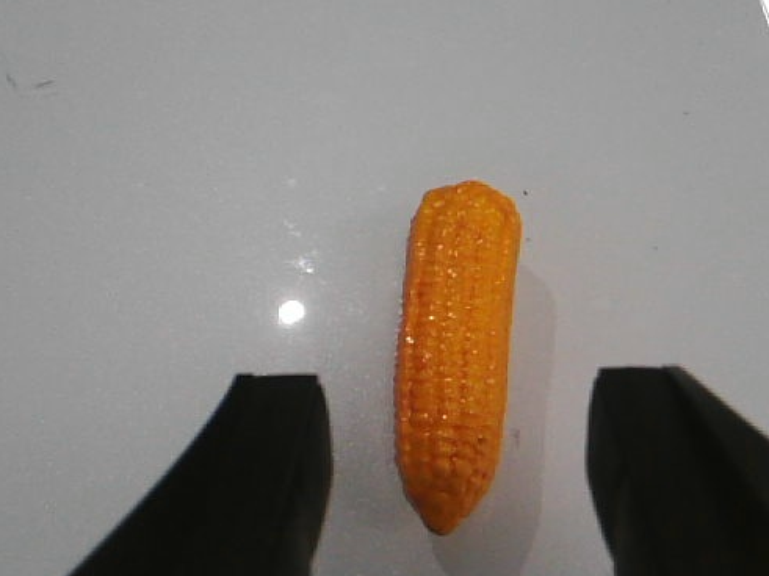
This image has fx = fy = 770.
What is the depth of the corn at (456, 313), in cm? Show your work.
Actual size ~ 13.4 cm
Edge pixels: (437, 532), (468, 182)
Size in the image = sqrt((468 - 437)**2 + (532 - 182)**2) = 351 px
Distance from the camera = focal length * actual size / size in the image = 770 * 13.4 / 351 = 29.4 cm
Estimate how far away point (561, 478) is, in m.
0.285
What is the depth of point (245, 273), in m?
0.350
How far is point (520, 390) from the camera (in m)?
0.306
